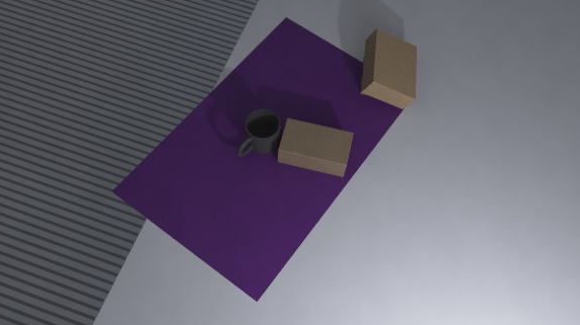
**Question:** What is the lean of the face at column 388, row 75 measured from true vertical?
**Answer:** 67°

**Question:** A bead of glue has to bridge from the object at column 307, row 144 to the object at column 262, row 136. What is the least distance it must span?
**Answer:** 0.3 inches

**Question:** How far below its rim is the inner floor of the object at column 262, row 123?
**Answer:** 2.2 inches

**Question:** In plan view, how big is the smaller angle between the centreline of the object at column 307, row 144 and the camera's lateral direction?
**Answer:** 14°

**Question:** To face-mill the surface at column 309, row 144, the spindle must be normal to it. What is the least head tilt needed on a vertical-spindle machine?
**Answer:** 0°

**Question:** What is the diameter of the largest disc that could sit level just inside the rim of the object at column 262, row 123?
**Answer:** 2.6 inches

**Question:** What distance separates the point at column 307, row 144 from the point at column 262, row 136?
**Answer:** 4.4 inches

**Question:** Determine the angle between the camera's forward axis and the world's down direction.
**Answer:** 27°

